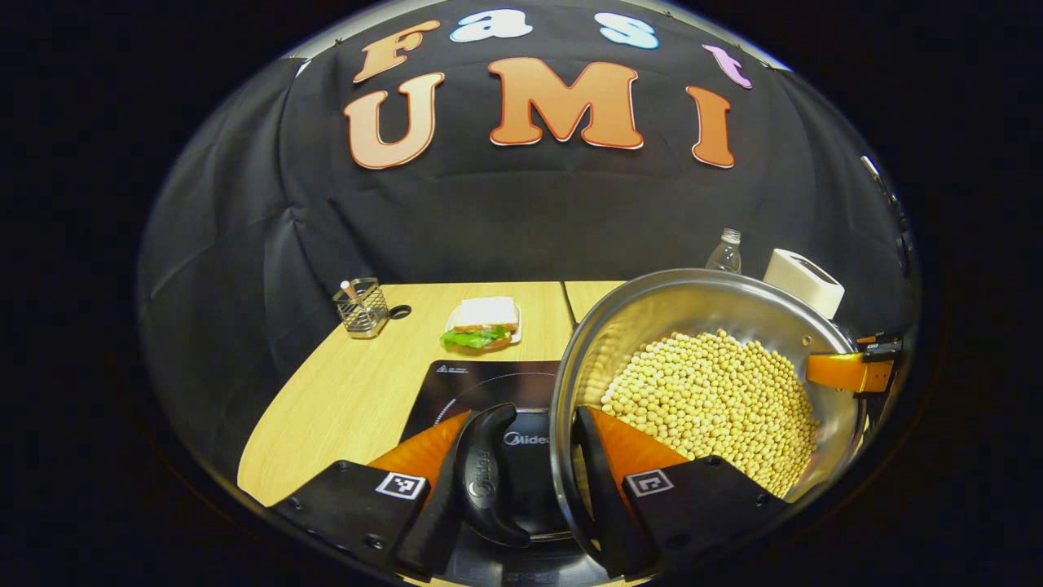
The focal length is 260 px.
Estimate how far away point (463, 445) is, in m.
0.094
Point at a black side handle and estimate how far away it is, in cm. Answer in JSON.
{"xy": [479, 475], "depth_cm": 7.5}
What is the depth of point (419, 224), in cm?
63.9
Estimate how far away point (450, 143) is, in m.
0.496
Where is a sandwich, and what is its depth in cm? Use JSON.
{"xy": [486, 316], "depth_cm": 44.2}
